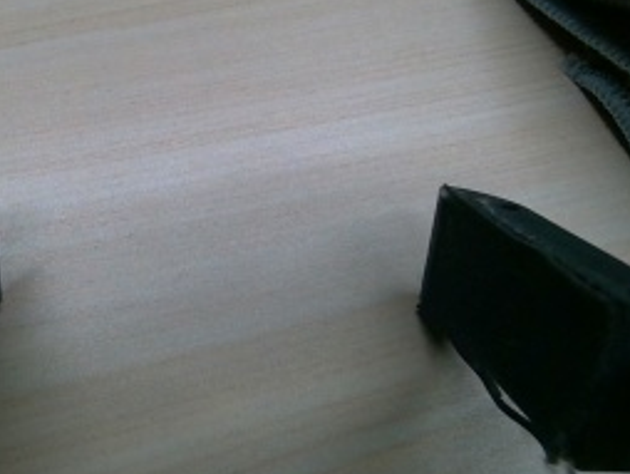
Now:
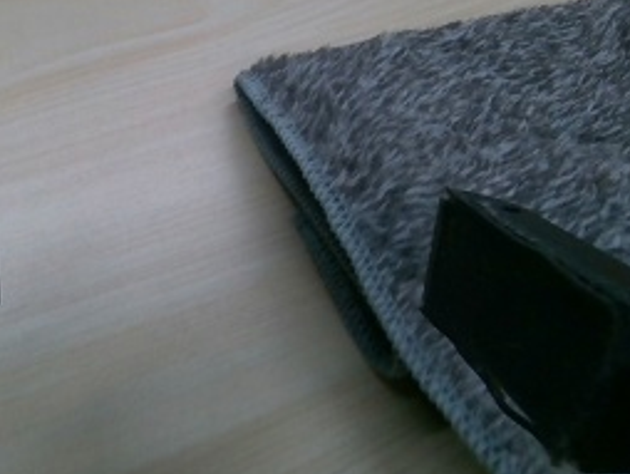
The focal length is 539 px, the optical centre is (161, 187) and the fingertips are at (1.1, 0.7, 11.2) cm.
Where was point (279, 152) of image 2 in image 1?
out of view
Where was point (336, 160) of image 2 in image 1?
out of view
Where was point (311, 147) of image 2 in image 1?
out of view
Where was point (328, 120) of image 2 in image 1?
out of view
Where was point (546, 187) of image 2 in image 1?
out of view
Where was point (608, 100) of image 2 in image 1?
out of view
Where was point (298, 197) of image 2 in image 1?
[582, 35]
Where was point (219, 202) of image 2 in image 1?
[472, 44]
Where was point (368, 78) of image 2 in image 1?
out of view
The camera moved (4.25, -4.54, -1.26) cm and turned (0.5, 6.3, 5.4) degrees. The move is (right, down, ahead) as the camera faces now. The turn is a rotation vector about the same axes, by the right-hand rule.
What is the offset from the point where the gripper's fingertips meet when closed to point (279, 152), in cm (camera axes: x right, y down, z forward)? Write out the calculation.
Match in image 1: out of view, so can't triangulate
Estimated depth ≈ 15.7 cm
Right of the camera = (x - centre x) · depth / focal length = (279 - 161) · 15.7 / 539 = 3.4 cm
Down from the camera = (y - centre y) · depth / focal length = (152 - 187) · 15.7 / 539 = -1.0 cm
From the fingertips = (right, down, depth) - fingertips = (3.4, -1.0, 15.7) - (1.1, 0.7, 11.2) = (2.3, -1.7, 4.5) cm
Between the fingers? no
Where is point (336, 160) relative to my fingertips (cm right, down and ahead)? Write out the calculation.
Match in image 1: out of view, so can't triangulate
Estimated depth ≈ 13.2 cm
Right of the camera = (x - centre x) · depth / focal length = (336 - 161) · 13.2 / 539 = 4.3 cm
Down from the camera = (y - centre y) · depth / focal length = (160 - 187) · 13.2 / 539 = -0.7 cm
From the fingertips = (right, down, depth) - fingertips = (4.3, -0.7, 13.2) - (1.1, 0.7, 11.2) = (3.2, -1.4, 2.0) cm
Between the fingers? no
